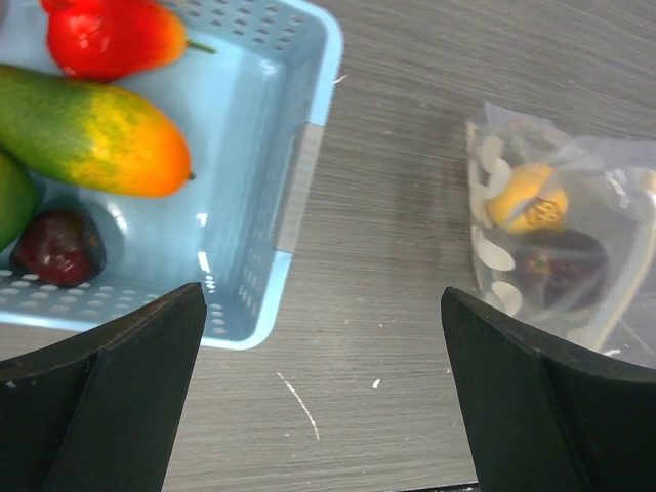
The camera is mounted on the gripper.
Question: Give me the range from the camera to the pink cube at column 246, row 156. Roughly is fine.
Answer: I'd need a view that shows the pink cube, and this one doesn't.

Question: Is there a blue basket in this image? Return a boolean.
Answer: true

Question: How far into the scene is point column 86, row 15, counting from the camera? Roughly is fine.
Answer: 22 cm

